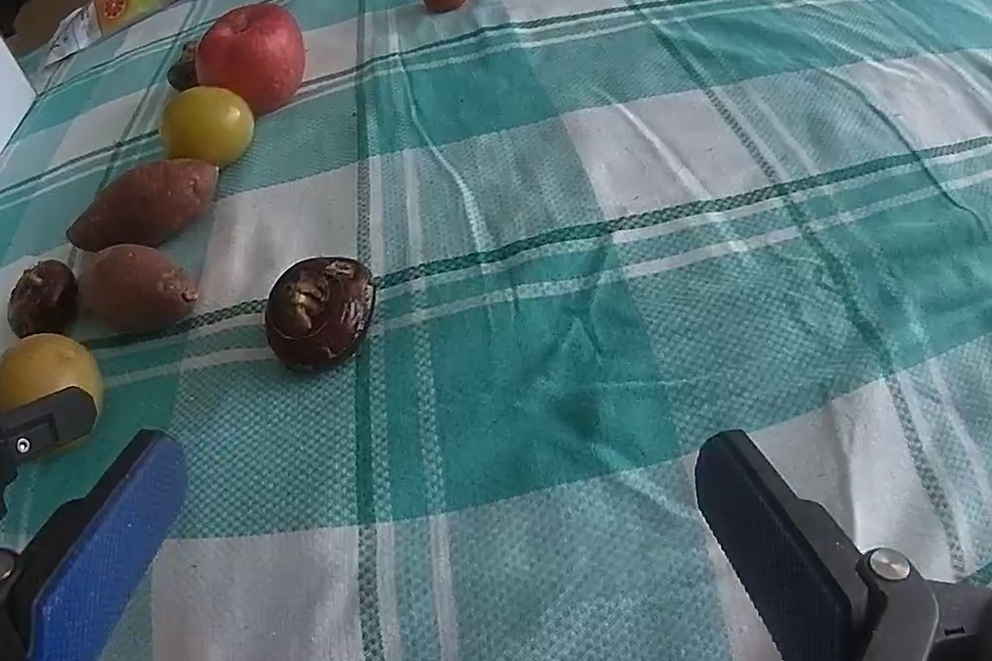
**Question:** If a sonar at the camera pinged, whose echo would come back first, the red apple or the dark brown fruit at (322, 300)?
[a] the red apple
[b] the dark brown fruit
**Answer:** [b] the dark brown fruit

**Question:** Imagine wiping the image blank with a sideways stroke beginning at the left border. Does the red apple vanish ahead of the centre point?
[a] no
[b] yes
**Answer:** [b] yes

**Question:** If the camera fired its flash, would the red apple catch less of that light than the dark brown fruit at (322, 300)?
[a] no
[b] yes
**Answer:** [b] yes

